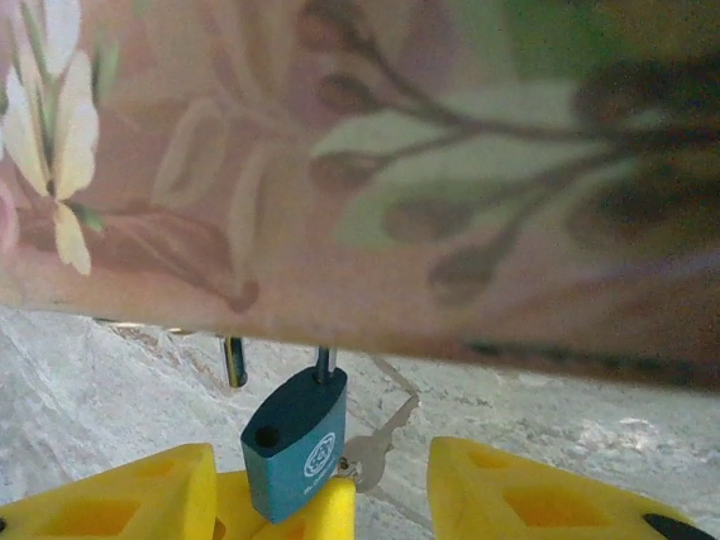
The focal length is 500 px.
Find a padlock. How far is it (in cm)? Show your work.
Location: (292, 440)
Edges: (250, 488), (346, 391)
Apparent size = √((346 − 250)² + (488 − 391)²) = 136 px
Actual size ≈ 2.6 cm
Distance = focal length × actual size ÷ apparent size = 500 × 2.6 ÷ 136 = 9.6 cm
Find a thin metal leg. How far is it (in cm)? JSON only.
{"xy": [322, 361], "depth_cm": 9.7}
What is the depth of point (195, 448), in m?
0.086
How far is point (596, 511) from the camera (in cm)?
6.5
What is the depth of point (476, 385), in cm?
12.3
